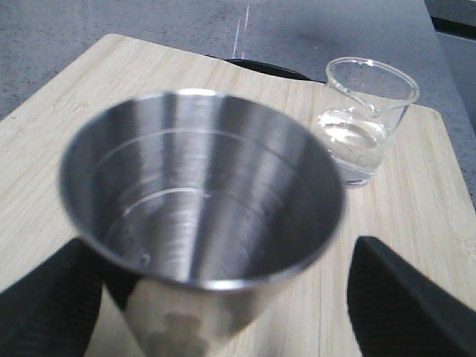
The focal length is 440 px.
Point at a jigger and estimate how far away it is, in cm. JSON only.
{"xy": [208, 197], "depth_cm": 10.0}
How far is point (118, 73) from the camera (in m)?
0.32
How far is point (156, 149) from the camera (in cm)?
9.4
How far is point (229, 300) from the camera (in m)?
0.06
